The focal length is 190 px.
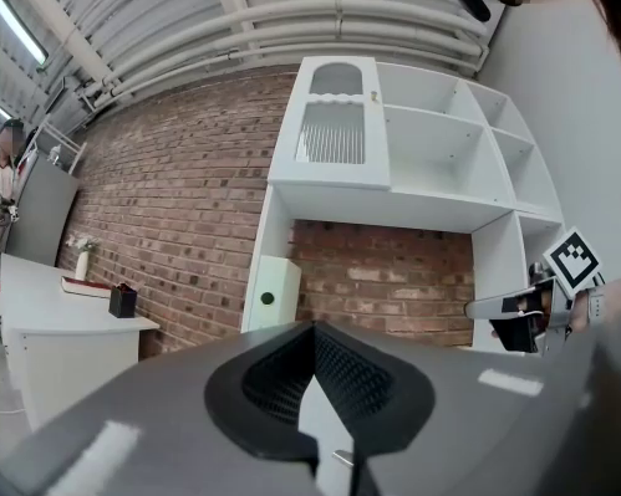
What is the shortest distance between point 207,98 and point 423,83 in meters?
1.417

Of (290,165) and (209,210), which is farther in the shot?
(209,210)

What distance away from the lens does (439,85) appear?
21.58 inches

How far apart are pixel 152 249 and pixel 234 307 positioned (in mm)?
565

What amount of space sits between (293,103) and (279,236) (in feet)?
1.405

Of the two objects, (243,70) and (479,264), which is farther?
(243,70)

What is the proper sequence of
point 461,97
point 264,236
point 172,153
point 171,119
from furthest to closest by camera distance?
point 171,119, point 172,153, point 461,97, point 264,236

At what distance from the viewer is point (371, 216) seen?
58.2 cm

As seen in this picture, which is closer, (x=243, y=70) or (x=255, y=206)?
(x=255, y=206)

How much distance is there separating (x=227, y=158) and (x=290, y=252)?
0.618m

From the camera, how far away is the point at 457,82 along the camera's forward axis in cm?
50.5

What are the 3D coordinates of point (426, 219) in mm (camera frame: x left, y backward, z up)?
(-375, -542, 88)

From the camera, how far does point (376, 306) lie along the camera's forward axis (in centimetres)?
65.2

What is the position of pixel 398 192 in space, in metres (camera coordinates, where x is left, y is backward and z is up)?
(-0.214, -0.412, 0.133)

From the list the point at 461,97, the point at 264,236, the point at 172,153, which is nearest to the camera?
the point at 264,236

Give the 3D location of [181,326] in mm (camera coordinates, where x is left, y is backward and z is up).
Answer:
(565, -714, -353)

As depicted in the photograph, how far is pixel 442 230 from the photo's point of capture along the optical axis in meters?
0.617

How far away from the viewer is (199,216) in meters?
0.813

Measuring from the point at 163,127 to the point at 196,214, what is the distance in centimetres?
93.6

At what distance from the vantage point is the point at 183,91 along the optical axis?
3.724 ft

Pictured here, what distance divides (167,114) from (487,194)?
2.039m

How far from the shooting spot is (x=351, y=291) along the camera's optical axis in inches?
26.55

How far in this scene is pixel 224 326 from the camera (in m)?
0.696
